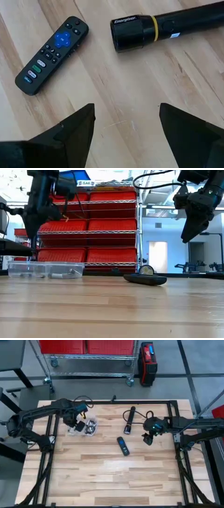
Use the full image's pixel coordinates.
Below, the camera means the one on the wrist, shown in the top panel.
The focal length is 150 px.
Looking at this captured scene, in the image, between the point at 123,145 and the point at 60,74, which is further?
the point at 60,74

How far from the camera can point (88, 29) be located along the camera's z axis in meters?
0.24

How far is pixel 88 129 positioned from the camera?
0.09 m

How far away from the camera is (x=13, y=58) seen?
0.26 m

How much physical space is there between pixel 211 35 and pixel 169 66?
86mm

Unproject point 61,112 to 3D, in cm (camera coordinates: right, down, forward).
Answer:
(-7.6, 4.4, 23.2)

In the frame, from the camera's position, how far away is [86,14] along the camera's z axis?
26.0cm

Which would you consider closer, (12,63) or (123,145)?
(123,145)

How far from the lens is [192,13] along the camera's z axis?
0.696ft

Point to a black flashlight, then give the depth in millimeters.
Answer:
(185, 21), 210 millimeters

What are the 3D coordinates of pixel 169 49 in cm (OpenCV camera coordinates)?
(9.1, -5.5, 23.8)

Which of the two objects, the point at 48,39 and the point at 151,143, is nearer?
the point at 151,143

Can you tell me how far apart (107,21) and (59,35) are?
3.19 inches

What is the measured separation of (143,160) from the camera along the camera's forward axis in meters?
0.21

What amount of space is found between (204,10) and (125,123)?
0.20 m

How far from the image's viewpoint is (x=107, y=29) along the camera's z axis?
25.2 centimetres

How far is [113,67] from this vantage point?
239 millimetres

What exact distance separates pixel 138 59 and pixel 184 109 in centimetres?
10.1

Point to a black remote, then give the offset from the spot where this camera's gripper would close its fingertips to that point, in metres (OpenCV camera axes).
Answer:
(52, 55), offset (-0.101, -0.062, 0.120)
